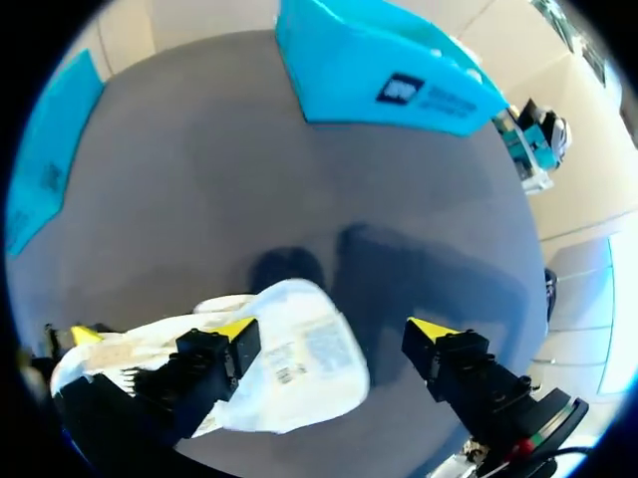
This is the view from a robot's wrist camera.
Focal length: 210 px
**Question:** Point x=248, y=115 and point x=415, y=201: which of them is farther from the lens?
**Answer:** point x=415, y=201

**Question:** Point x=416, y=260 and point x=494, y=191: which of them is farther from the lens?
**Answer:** point x=494, y=191

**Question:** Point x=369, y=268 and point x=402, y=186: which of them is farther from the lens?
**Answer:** point x=402, y=186

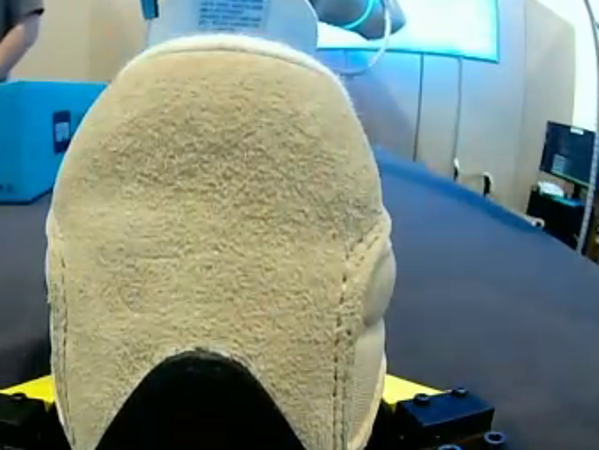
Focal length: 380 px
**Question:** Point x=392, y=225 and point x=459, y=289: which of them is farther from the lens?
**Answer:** point x=392, y=225

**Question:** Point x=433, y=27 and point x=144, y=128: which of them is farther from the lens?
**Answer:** point x=433, y=27

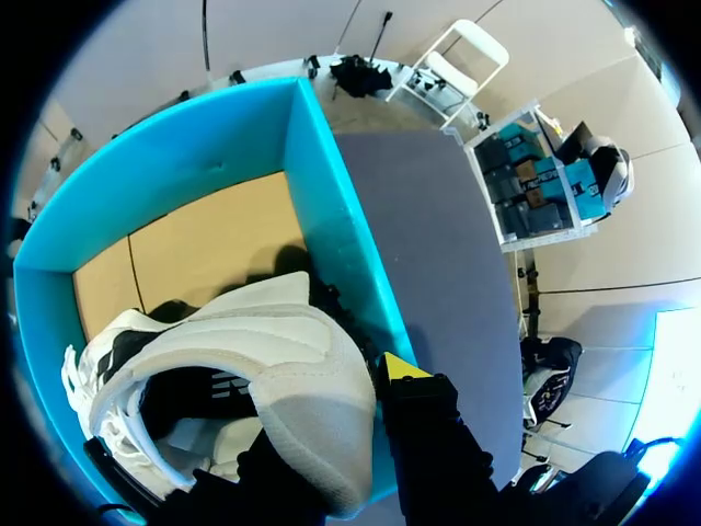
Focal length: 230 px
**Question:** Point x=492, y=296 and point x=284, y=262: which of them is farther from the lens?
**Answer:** point x=492, y=296

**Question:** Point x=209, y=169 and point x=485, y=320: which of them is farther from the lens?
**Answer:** point x=485, y=320

